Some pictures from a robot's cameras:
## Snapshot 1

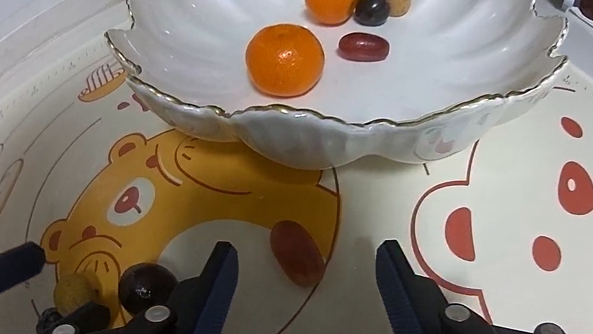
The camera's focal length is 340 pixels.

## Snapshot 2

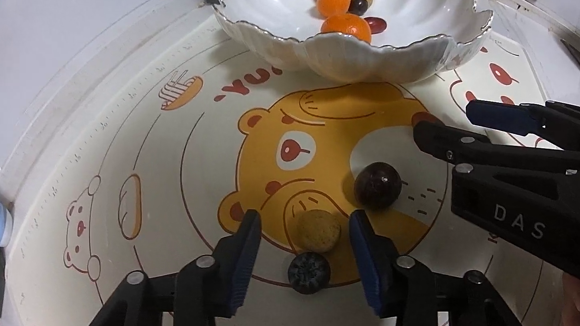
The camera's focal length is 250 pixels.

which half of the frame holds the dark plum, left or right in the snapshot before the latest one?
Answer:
Left.
